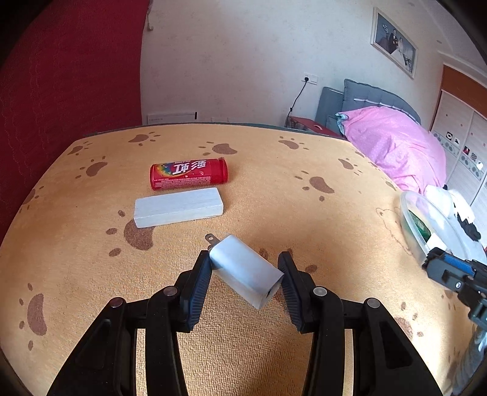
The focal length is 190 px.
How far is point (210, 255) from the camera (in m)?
0.11
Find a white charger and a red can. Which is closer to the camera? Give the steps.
White charger: at (251, 275), depth ≈ 9.9 cm
Red can: at (195, 172), depth ≈ 20.4 cm
Comparison: 9.9 < 20.4
Closer to the camera: white charger
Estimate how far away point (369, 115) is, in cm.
121.4
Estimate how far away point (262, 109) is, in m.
1.43
